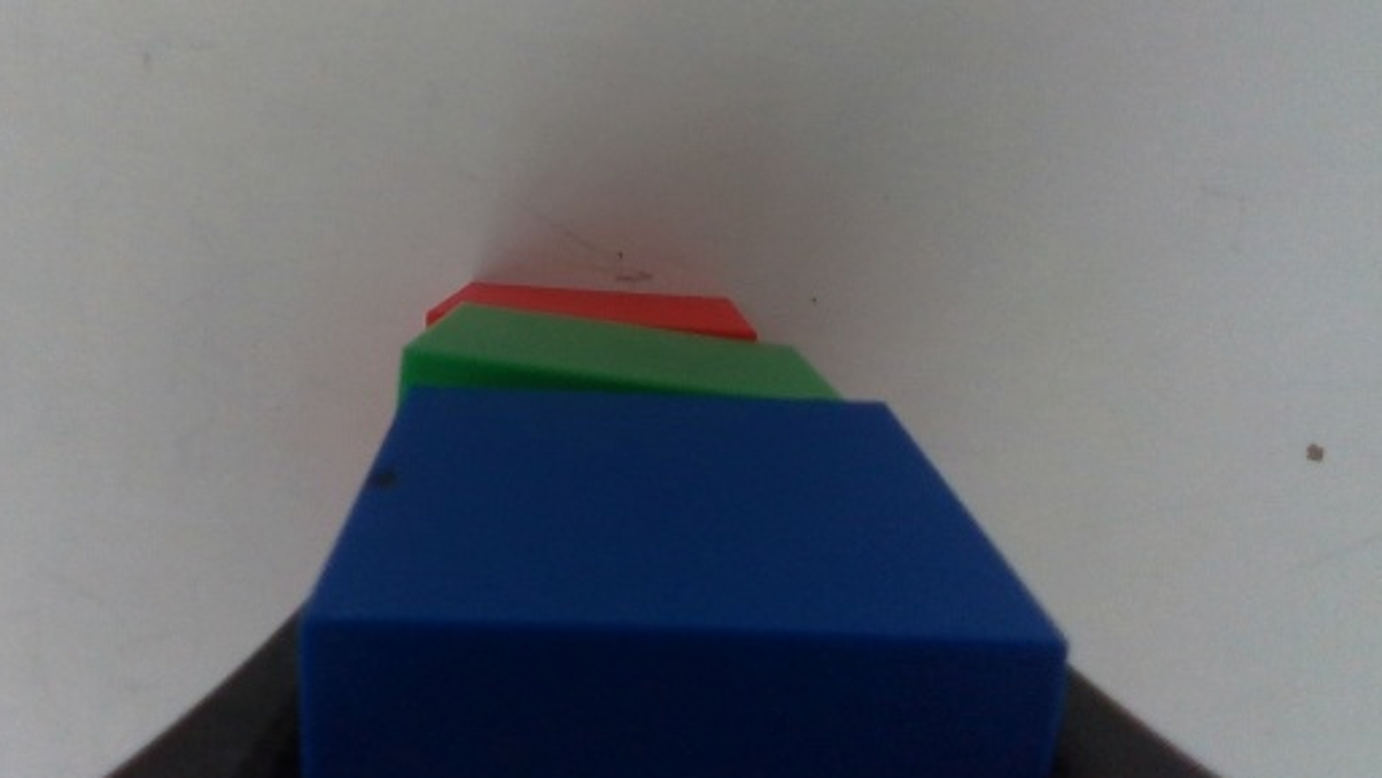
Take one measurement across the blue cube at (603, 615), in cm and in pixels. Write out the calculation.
Physical size ≈ 5.5 cm
Edges: (303, 615), (1043, 615)
Size in pixels = 1043 - 303 = 740 px
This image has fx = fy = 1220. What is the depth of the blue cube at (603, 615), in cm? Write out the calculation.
Depth = focal length · physical size / size in pixels = 1220 · 5.5 / 740 = 9.1 cm
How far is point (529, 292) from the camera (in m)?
0.222
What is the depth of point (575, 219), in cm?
22.3
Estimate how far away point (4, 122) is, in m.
0.216
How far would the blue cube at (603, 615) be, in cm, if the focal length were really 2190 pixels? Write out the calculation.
Depth = focal length · physical size / size in pixels = 2190 · 5.5 / 740 = 16.3 cm
